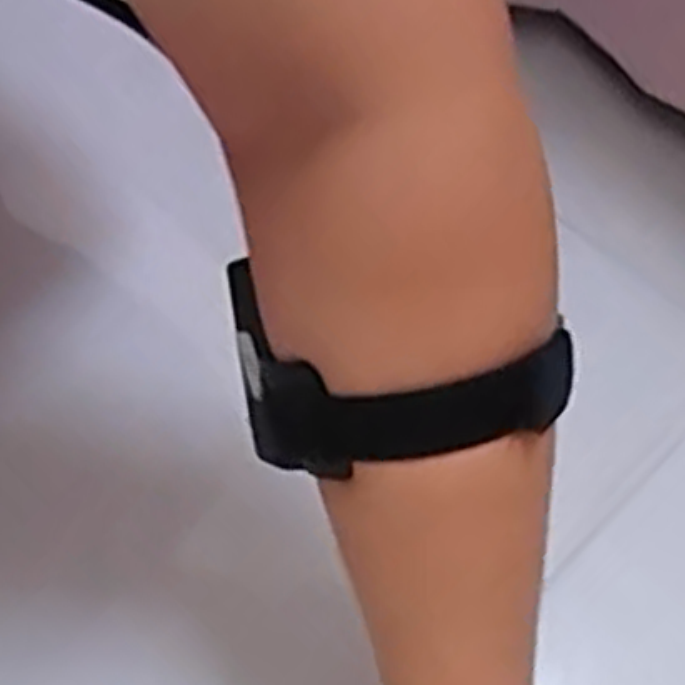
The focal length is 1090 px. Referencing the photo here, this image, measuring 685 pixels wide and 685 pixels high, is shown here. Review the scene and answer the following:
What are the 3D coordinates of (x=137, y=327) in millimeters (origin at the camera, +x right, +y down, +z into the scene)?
(-133, -8, 727)

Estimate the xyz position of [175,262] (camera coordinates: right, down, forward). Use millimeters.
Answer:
(-108, -49, 729)

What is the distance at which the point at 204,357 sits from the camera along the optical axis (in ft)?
2.353

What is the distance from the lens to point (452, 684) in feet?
0.969

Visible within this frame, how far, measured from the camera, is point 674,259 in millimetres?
557

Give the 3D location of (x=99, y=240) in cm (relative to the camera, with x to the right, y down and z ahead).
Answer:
(-15.9, -6.4, 74.0)

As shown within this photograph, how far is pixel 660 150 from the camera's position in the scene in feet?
1.856

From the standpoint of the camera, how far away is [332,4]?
0.244m

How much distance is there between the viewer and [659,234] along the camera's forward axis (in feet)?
1.841

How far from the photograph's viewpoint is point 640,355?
1.900 ft

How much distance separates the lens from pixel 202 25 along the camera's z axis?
0.261m

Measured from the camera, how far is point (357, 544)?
31.2 centimetres
